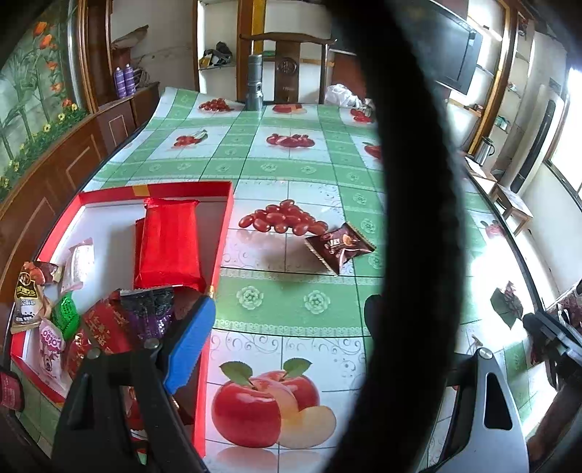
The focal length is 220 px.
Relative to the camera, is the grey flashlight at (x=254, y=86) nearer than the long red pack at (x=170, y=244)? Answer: Nope
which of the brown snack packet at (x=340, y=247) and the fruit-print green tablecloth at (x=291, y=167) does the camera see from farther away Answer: The fruit-print green tablecloth
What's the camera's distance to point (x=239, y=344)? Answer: 15.8 centimeters
